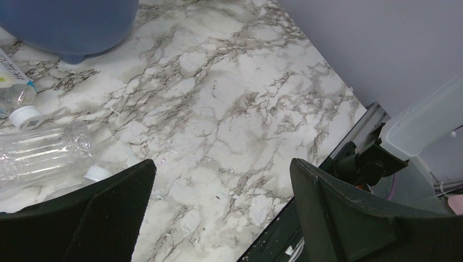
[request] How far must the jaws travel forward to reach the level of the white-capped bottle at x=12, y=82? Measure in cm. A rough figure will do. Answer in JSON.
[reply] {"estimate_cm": 15}
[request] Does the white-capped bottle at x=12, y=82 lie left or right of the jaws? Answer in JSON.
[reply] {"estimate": "left"}
